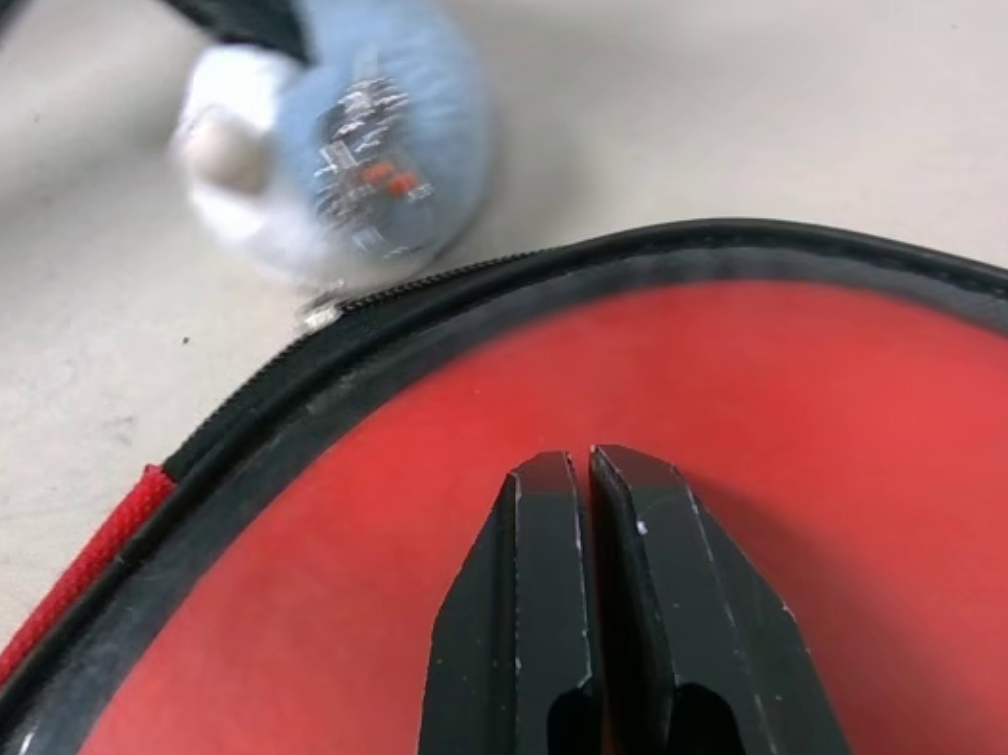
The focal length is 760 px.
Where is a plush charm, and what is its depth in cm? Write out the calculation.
Position in the image: (336, 169)
Endpoints: (201, 59), (481, 199)
Size in the image = sqrt((481 - 201)^2 + (199 - 59)^2) = 313 px
True size: about 6.3 cm
Distance = focal length * true size / size in the image = 760 * 6.3 / 313 = 15.3 cm
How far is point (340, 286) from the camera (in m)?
0.160
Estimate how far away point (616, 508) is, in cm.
8.0
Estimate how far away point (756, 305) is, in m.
0.128
